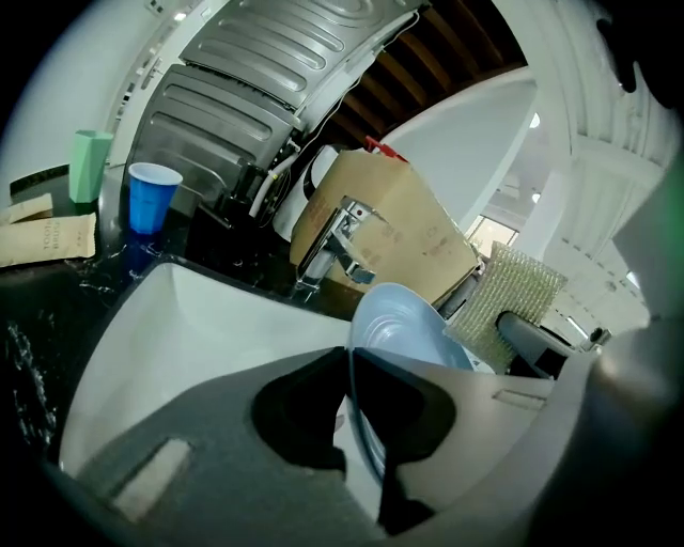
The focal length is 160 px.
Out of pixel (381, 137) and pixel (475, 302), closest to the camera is pixel (475, 302).
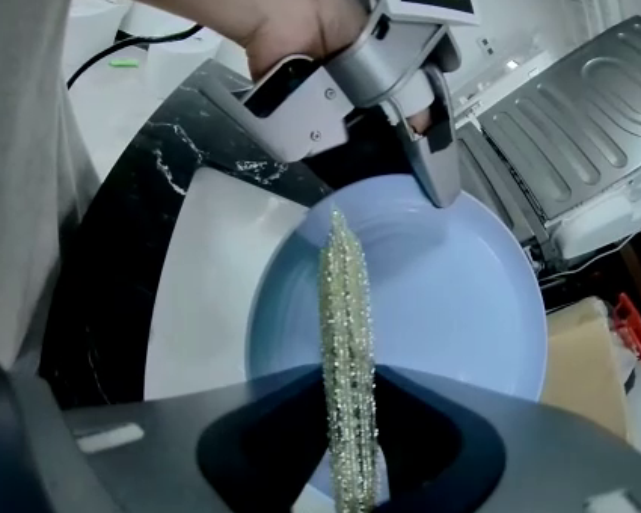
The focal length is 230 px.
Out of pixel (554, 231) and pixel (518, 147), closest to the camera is pixel (554, 231).
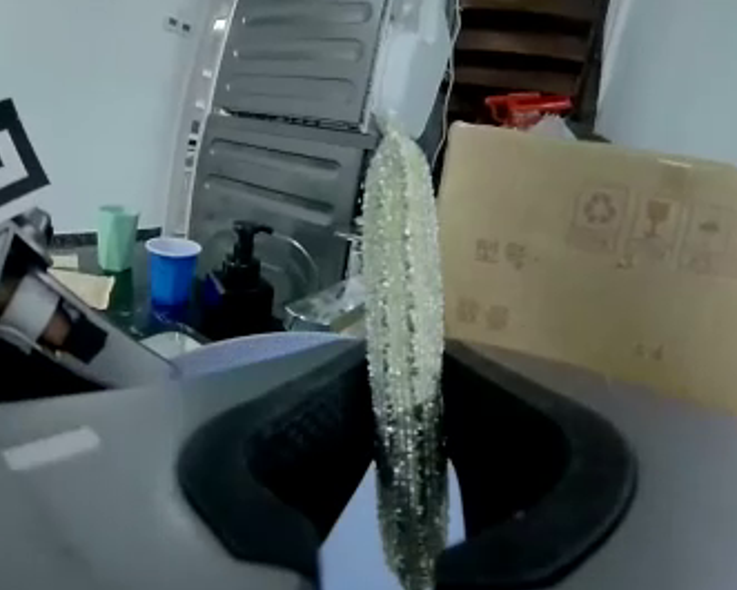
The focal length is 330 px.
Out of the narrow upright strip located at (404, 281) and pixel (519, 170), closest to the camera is the narrow upright strip located at (404, 281).
